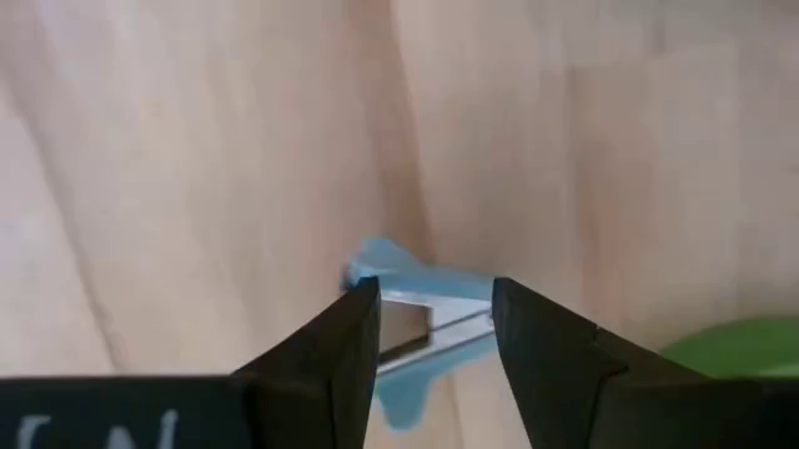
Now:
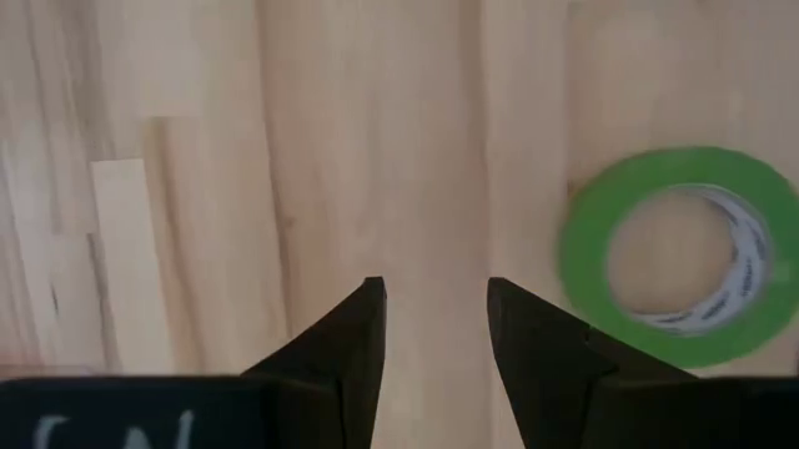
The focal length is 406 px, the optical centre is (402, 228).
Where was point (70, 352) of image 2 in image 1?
out of view
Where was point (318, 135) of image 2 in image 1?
[167, 316]
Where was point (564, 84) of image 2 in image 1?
[563, 210]
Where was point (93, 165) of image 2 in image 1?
out of view
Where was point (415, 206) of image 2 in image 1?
hidden
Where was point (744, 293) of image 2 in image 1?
out of view
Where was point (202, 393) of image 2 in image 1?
on the gripper
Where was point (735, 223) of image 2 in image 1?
out of view
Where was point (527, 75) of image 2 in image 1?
[493, 201]
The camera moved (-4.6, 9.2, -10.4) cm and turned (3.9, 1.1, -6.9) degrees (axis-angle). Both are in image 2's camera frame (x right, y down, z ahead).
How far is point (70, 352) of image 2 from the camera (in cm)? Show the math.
In image 1: out of view, so can't triangulate
Estimated depth ≈ 30.7 cm
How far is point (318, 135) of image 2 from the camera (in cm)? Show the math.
In image 1: (167, 316)
Lens distortion: small
With the camera's turn undone = (167, 316) rotated by (-3.9, -1.1, 6.9) degrees = (142, 316)
Parallax in y = 316 − 135 = 181 px
Pixels from centre = 316 − 228 = 88 px
Depth = (focal length × move down − pixels from centre × move ahead) ÷ parallax = (406 × 9.2 − 88 × (-10.4)) ÷ 181 = (3735.2 − (-915.2)) ÷ 181 = 4650.4 ÷ 181 = 25.7 cm
